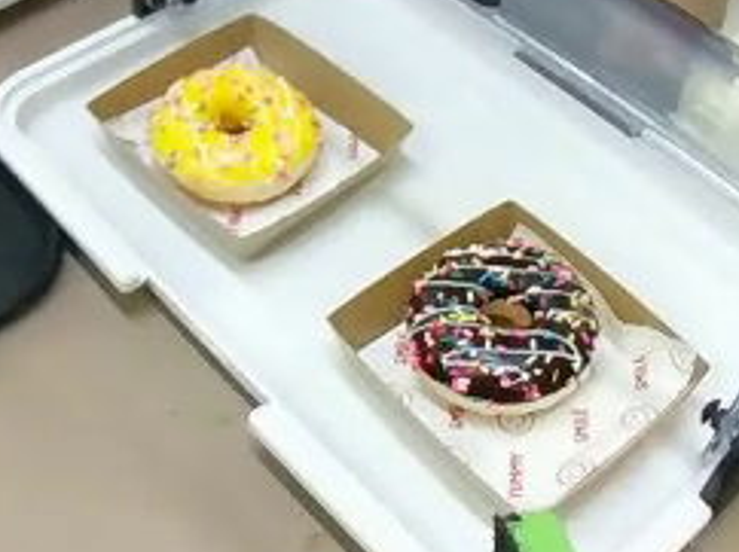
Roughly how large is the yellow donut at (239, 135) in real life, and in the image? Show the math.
Physical span ~ 9.1 cm
Edge pixels: (154, 134), (319, 134)
Apparent span = 319 - 154 = 165 px
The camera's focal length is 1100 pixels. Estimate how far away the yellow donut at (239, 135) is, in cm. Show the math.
Depth = focal length * physical span / apparent span = 1100 * 9.1 / 165 = 60.7 cm
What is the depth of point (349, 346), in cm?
52.0
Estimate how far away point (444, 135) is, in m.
0.650
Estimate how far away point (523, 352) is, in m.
0.499
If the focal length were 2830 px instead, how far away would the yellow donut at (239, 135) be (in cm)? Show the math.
Depth = focal length * physical span / apparent span = 2830 * 9.1 / 165 = 156.1 cm
